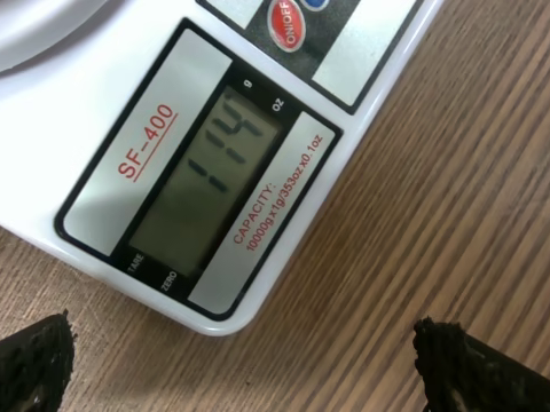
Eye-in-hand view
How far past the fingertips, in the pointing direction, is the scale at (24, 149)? 2.1 cm
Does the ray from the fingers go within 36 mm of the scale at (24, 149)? No
